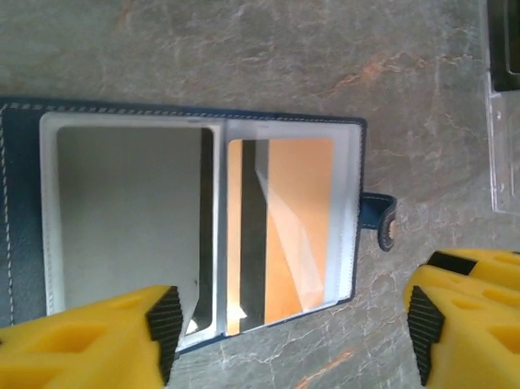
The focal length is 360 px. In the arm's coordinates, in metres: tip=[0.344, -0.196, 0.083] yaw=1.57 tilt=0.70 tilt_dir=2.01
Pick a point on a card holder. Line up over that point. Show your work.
Card holder: at (138, 206)
Spot straight below the gripper: (191, 231)
Offset right in the image ≈ -0.019 m
Offset up in the image ≈ 0.014 m
Image right, in the arm's axes = (cos(yaw), sin(yaw)) = (cos(1.57), sin(1.57)) = (0.001, 1.000)
Image up, in the arm's axes = (-sin(yaw), cos(yaw)) = (-1.000, 0.001)
Move = offset right × image right + offset up × image up = -0.019 × (0.001, 1.000) + 0.014 × (-1.000, 0.001) = (-0.014, -0.019) m
Target = tip + move = (0.344, -0.196) + (-0.014, -0.019) = (0.330, -0.215) m
Distance to move = √((-0.014)² + (-0.019)²) = 0.024 m
Lined up before moving (within 0.02 m)? 0.024 ≥ 0.02, so no
